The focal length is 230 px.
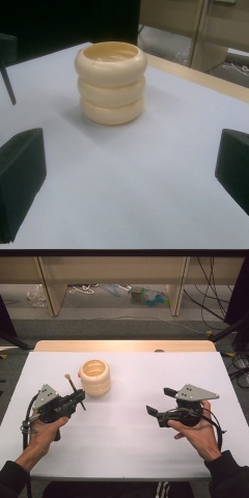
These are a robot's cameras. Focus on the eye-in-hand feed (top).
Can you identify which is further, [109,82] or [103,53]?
[103,53]

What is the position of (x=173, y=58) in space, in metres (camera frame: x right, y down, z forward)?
(0.460, -0.620, 2.154)

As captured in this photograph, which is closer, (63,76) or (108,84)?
(108,84)

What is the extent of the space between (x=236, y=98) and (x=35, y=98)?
1.248 feet

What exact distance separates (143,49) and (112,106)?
2.18 m

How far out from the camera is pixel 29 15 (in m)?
0.85

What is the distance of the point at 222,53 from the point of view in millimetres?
2103

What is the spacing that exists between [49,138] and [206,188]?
0.22m

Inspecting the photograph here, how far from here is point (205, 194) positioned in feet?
0.83

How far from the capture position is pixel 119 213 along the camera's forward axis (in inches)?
9.13

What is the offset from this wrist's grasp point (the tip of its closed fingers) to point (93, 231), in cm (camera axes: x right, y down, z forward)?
(-3.1, 9.7, 10.3)

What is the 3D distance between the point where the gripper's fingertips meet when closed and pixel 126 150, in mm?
192

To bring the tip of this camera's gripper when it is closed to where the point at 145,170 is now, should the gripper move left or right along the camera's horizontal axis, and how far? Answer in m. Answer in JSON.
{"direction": "right", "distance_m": 0.024}

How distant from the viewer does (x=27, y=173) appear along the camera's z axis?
79 mm

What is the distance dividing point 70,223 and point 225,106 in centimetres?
30.7

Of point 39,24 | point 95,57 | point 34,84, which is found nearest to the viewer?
point 95,57

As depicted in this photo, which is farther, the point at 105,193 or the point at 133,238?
the point at 105,193

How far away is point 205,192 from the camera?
0.25m

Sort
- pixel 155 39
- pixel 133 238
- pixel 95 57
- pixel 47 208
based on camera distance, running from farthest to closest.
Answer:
pixel 155 39
pixel 95 57
pixel 47 208
pixel 133 238

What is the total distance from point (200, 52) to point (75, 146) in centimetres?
170.5

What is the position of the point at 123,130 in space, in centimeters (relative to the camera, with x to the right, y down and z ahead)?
(-0.1, 0.8, 33.6)

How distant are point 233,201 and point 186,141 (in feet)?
0.32

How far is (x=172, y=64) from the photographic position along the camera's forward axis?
0.58 metres

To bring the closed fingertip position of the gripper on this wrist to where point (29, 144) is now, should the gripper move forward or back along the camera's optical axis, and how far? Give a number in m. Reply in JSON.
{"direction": "back", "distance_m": 0.031}

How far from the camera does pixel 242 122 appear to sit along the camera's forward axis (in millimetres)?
354

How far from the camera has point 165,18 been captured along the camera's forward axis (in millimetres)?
1810

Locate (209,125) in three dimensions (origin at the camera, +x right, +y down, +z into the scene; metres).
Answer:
(0.127, 0.001, 0.350)
